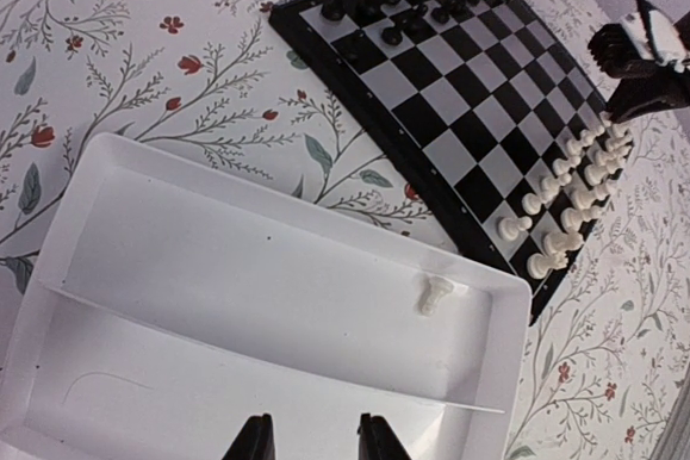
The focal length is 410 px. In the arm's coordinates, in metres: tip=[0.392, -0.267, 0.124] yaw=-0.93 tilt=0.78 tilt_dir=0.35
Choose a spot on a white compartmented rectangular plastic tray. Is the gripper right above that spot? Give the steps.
White compartmented rectangular plastic tray: pixel (237, 256)
Spot straight below the gripper: (257, 386)
Offset right in the picture ≈ -0.012 m
Offset up in the picture ≈ 0.070 m
Picture right, in the arm's axes = (cos(yaw), sin(yaw)) = (cos(-0.93), sin(-0.93)) = (0.598, -0.802)
Picture up, in the arm's axes = (-sin(yaw), cos(yaw)) = (0.802, 0.598)
Move = offset right × picture right + offset up × picture up = -0.012 × (0.598, -0.802) + 0.070 × (0.802, 0.598) = (0.049, 0.051) m
Goal = tip + move = (0.392, -0.267) + (0.049, 0.051) = (0.441, -0.216) m
Distance to move = √(0.049² + 0.051²) = 0.071 m
Lined up (within 0.02 m)? 0.071 ≥ 0.02, so no
